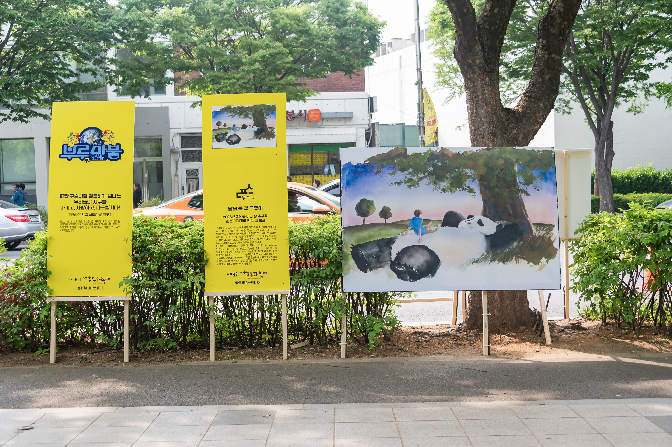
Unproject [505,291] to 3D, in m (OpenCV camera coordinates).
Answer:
(1.95, 0.78, 6.04)

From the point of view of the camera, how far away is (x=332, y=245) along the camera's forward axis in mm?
5406

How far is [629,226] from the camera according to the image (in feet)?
17.5

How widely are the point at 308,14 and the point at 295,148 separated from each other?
25.7 feet

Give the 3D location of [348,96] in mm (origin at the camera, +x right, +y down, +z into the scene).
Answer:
(632, -6354, 26297)

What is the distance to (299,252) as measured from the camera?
5.47 metres

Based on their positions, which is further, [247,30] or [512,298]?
[247,30]

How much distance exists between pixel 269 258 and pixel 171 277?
1037mm

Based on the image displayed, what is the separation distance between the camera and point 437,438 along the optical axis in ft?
11.5

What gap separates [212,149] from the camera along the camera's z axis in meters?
5.30

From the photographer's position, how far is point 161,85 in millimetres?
20156

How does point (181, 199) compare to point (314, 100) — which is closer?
point (181, 199)

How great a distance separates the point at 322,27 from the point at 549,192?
56.4ft

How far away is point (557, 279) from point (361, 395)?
7.92ft

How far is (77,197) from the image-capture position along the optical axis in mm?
5344

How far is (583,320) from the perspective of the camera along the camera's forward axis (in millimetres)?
6668

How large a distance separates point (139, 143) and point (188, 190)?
3.37 m

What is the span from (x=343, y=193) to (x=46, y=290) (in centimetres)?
314

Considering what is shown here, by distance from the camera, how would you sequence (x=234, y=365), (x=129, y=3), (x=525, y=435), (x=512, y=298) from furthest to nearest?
(x=129, y=3), (x=512, y=298), (x=234, y=365), (x=525, y=435)

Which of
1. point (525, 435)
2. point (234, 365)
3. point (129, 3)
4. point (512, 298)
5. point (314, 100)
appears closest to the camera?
point (525, 435)

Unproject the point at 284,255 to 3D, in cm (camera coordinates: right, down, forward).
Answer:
(-52, 33, 530)

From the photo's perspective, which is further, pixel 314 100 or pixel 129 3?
pixel 314 100

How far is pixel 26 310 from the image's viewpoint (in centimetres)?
530
